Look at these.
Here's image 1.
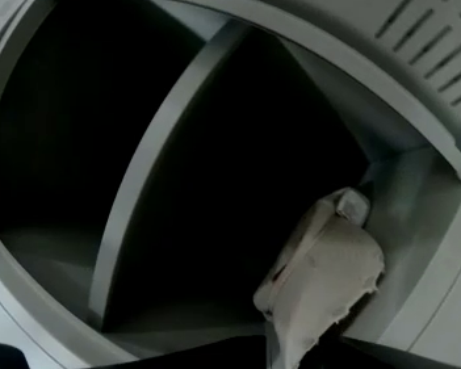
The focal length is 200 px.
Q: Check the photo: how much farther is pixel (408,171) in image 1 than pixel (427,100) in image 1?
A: Looks like 60 millimetres.
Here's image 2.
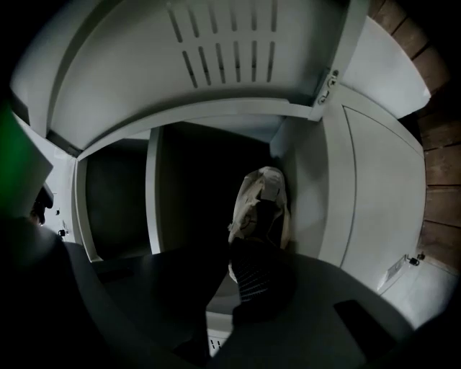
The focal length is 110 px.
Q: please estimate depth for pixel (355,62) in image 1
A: Pixel (355,62) in image 1 sits about 84 millimetres away.
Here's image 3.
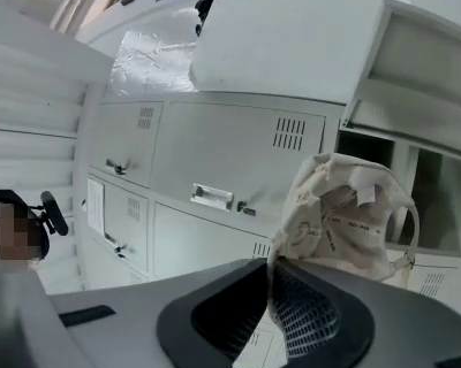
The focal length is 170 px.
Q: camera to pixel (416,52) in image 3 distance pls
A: 99 millimetres from the camera.
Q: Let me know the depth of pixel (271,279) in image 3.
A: Estimated at 103 millimetres.
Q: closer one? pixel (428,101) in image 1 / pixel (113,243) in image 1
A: Looks like pixel (428,101) in image 1.
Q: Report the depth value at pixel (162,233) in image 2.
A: Its depth is about 141 millimetres.
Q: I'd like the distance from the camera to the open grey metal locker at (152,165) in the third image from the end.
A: The camera is 161 millimetres from the open grey metal locker at (152,165) in the third image from the end.
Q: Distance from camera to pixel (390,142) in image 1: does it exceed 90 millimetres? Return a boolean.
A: true
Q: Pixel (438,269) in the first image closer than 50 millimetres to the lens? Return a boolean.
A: false
